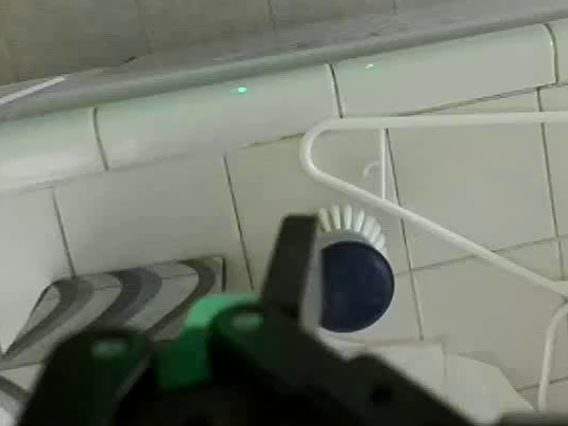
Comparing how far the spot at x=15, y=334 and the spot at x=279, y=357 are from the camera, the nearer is the spot at x=279, y=357.
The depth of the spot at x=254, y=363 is 4.3 in.
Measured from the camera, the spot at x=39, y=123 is 20.5 in away.
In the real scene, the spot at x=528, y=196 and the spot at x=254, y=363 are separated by 18.4 in, point to point.
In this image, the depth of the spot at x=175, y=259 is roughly 21.2 in.
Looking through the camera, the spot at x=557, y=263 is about 21.8 in away.
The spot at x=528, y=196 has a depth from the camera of 21.2 in.
